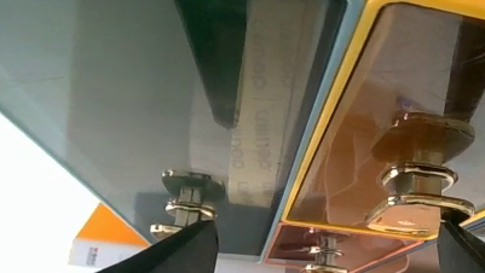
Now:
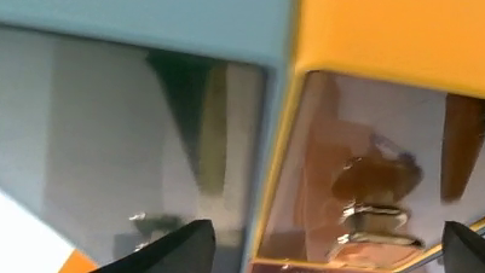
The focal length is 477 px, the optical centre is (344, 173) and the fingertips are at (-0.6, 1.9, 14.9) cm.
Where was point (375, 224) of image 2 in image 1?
[421, 186]
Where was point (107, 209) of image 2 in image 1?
[133, 167]
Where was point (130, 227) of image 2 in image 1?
[157, 184]
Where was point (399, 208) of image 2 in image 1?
[447, 170]
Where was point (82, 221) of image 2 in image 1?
[109, 175]
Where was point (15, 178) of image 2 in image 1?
[36, 118]
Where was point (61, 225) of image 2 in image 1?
[87, 176]
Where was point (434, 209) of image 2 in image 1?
[484, 176]
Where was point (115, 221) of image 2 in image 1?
[142, 177]
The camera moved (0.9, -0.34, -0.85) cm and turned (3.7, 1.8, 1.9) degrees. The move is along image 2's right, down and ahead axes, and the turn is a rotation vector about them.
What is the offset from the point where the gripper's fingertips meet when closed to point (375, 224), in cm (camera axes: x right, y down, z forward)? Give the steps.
Same point in image 1: (421, 186)
Lens distortion: small
Without the rotation = (421, 186) rotated by (-3.7, -1.8, -1.9) degrees = (407, 214)
Disparity in x = 407 - 375 = 32 px
Pixels from centre = 407 - 344 = 63 px
Depth = (focal length * move right - pixels from centre * move ahead) / disparity = (477 * 0.9 - 63 * (-0.85)) / 32 = (429.3 - (-53.55)) / 32 = 482.85 / 32 = 15.1 cm
Right of the camera = (x - centre x) * depth / focal length = (375 - 344) * 15.1 / 477 = 1.0 cm
Down from the camera = (y - centre y) * depth / focal length = (224 - 173) * 15.1 / 477 = 1.6 cm
Offset = (right, down, depth) - fingertips = (1.0, 1.6, 15.1) - (-0.6, 1.9, 14.9) = (1.6, -0.3, 0.2) cm
Is that point where the fingertips would close? yes
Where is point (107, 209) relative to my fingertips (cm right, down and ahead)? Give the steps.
Same point in image 1: (133, 167)
Lens distortion: small
Without the rotation = (133, 167) rotated by (-3.7, -1.8, -1.9) degrees = (115, 205)
Disparity in x = 115 - 107 = 8 px, too small to triangulate
Depth: about 15.9 cm
Right of the camera = (x - centre x) * depth / focal length = (107 - 344) * 15.9 / 477 = -7.9 cm
Down from the camera = (y - centre y) * depth / focal length = (209 - 173) * 15.9 / 477 = 1.2 cm
Offset = (right, down, depth) - fingertips = (-7.9, 1.2, 15.9) - (-0.6, 1.9, 14.9) = (-7.3, -0.7, 1.0) cm
Is that point where the fingertips would close? no
